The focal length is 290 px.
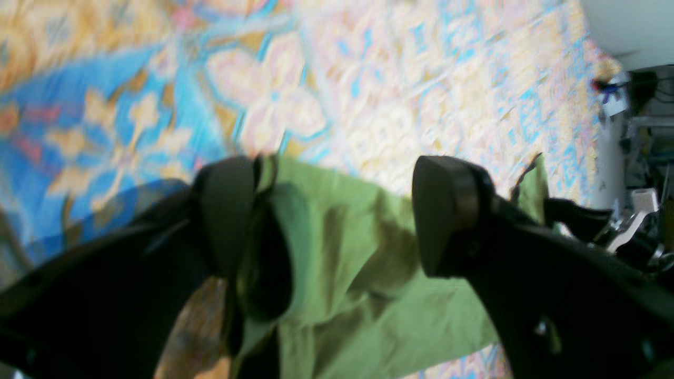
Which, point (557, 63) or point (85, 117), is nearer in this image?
point (85, 117)

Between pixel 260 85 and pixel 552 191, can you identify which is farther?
pixel 552 191

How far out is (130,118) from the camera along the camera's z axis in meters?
0.142

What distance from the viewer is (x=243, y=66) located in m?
0.176

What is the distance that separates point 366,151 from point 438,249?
0.165m

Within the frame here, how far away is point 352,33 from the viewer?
232mm

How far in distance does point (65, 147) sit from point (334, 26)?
0.612ft

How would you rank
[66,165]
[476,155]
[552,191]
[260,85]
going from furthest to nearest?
[552,191], [476,155], [260,85], [66,165]

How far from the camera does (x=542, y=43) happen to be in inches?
20.14

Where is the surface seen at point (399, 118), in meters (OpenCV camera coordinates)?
(0.053, -0.069, 0.268)

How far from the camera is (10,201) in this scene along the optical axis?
4.61 inches

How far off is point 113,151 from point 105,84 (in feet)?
0.106

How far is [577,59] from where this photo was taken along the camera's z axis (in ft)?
2.145

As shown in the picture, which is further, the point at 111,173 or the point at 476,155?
the point at 476,155

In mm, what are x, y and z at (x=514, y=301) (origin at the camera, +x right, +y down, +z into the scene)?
(43, 27, 71)

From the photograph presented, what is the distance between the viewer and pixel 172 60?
153 millimetres

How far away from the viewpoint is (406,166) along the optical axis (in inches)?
10.73

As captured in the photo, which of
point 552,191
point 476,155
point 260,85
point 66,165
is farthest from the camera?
point 552,191

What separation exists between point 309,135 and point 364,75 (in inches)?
3.09

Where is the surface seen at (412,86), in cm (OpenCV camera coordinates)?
(6.8, -10.4, 28.0)

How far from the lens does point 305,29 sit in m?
0.204

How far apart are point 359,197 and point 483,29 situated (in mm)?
324

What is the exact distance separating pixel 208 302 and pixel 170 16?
0.160 meters
